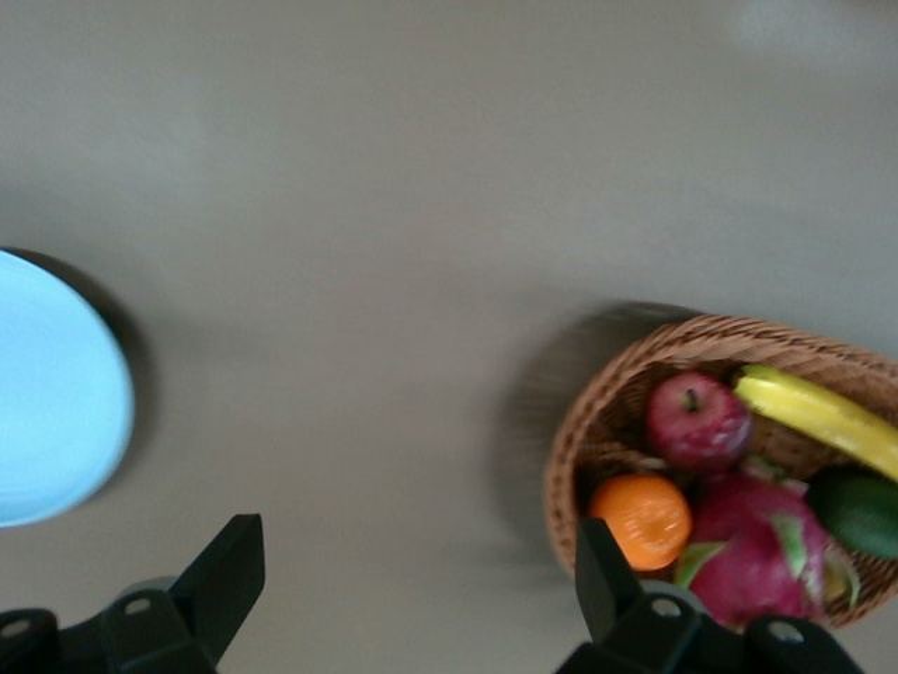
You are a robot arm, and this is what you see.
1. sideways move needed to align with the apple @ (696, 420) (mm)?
Right by 181 millimeters.
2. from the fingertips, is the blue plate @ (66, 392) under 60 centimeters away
Yes.
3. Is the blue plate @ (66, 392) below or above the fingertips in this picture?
Above.
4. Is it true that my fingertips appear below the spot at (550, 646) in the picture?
No.
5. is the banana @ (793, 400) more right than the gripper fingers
Yes.
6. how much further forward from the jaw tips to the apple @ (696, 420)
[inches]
Approx. 9 inches.
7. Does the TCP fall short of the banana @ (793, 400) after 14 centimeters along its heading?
Yes.
